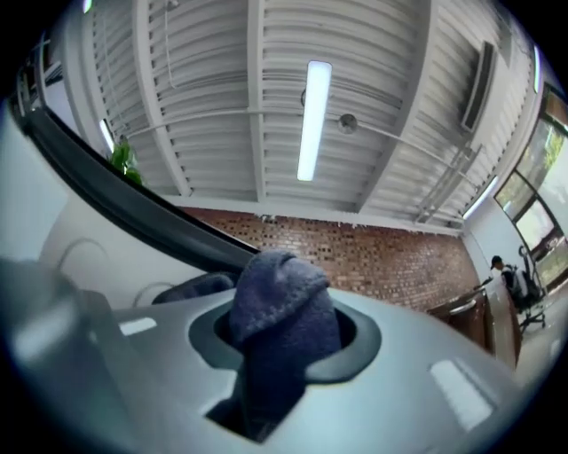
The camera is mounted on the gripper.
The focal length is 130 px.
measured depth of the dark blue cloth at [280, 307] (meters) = 0.069
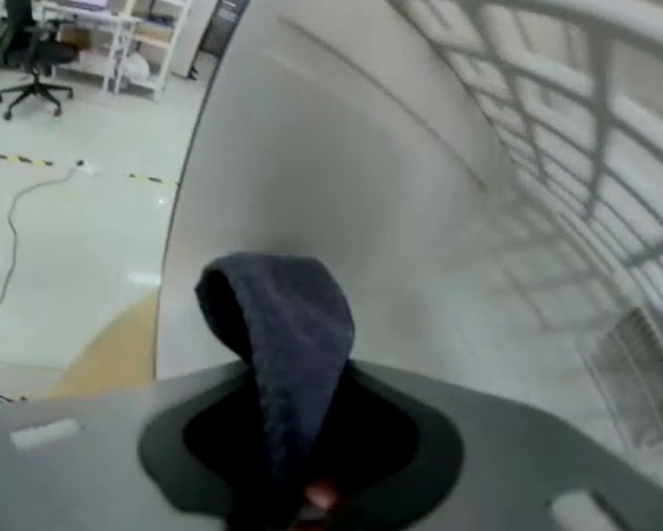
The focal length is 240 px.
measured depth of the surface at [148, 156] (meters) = 1.260
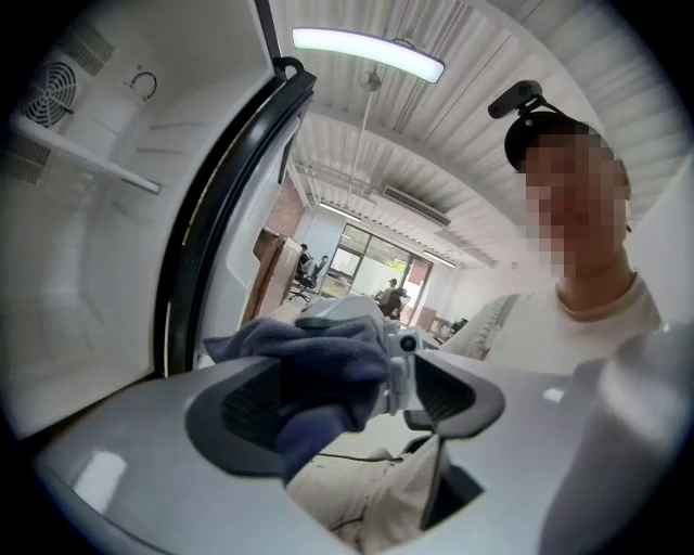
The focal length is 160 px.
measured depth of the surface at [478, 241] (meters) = 3.330
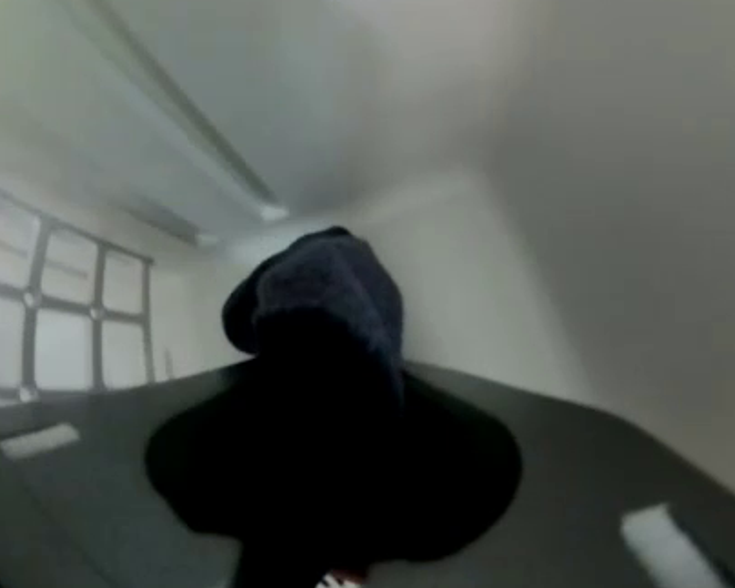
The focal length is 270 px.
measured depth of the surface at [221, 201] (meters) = 0.084
